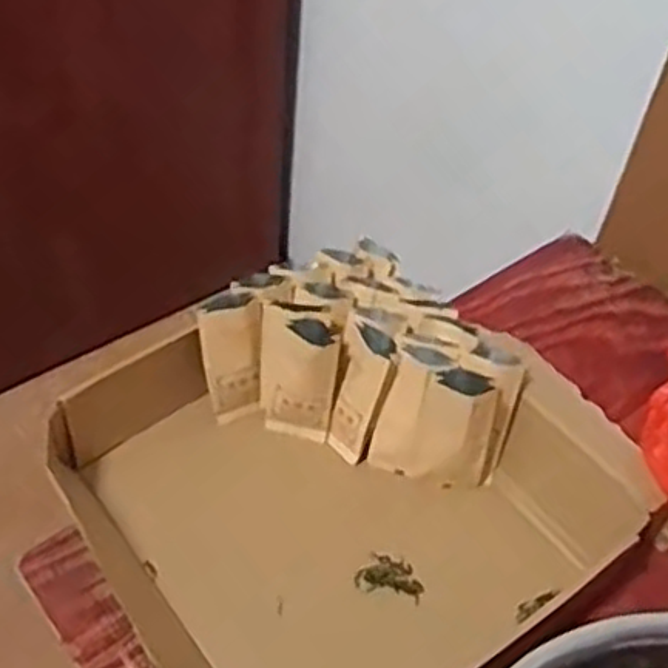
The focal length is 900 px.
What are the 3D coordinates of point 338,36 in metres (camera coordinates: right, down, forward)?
(0.006, -0.372, 1.126)

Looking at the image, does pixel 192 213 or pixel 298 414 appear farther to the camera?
pixel 192 213

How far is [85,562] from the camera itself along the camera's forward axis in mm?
643

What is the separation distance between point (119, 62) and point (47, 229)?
0.232 metres

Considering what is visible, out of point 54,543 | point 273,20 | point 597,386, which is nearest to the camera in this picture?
point 54,543

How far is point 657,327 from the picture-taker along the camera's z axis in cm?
84.4

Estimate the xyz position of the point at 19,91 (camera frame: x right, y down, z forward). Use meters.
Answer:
(-0.360, -0.277, 1.023)

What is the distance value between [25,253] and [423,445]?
2.221 feet

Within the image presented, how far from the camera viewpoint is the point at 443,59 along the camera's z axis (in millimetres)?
1035

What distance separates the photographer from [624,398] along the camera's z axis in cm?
77.8

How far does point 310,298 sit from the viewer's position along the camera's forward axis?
2.298 feet

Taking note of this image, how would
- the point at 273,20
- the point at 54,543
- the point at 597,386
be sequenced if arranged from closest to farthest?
the point at 54,543 < the point at 597,386 < the point at 273,20

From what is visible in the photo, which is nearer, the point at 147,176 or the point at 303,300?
the point at 303,300

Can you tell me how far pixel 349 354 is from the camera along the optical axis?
68.3 cm

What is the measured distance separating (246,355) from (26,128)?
1.709 ft

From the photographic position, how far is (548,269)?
0.881m

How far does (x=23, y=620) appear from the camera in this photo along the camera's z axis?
1089mm

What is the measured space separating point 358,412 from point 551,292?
26.8cm

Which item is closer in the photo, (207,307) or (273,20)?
(207,307)

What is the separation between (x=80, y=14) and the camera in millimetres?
1002

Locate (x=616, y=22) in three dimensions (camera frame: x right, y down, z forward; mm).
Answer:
(262, -290, 845)

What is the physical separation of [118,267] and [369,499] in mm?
592

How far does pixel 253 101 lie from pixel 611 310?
21.79 inches
